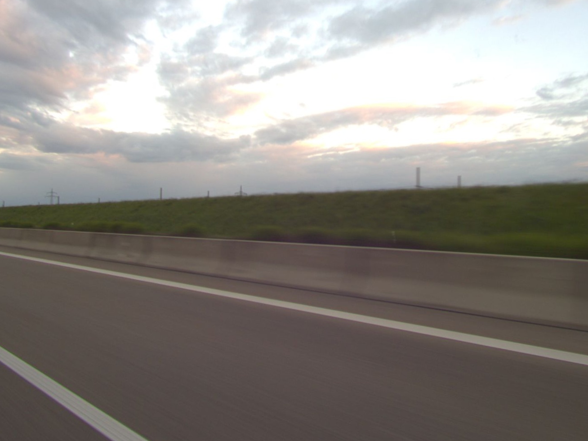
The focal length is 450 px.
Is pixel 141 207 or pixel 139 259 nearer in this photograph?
pixel 139 259

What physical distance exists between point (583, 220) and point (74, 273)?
26021mm

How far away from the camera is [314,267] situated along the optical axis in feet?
27.3

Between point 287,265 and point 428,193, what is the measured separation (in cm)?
2859

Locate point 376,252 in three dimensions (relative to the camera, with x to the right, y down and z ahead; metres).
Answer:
(1.38, 0.52, 7.45)

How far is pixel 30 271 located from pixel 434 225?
980 inches

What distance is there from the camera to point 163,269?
11.5 m

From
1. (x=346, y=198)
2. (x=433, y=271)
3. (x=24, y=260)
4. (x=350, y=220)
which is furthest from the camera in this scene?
(x=346, y=198)

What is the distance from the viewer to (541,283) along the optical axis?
5.73m

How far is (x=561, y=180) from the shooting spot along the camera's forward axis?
29.4 meters

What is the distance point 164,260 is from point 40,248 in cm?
896

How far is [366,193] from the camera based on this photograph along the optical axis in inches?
1579

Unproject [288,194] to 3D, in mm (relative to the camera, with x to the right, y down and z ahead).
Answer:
(-586, -2653, 47023)

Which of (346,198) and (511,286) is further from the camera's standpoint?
(346,198)

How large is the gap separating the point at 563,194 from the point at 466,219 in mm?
5994

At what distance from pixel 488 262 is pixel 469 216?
2553 cm

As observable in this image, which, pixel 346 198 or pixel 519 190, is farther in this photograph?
pixel 346 198

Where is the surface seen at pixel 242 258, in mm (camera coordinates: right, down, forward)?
(-1118, 788, 9740)

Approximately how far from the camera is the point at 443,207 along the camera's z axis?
32.3 metres

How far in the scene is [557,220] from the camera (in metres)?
26.1

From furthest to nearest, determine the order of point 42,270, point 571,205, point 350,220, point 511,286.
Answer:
point 350,220 → point 571,205 → point 42,270 → point 511,286

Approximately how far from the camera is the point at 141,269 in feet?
39.6

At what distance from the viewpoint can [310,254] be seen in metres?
8.44
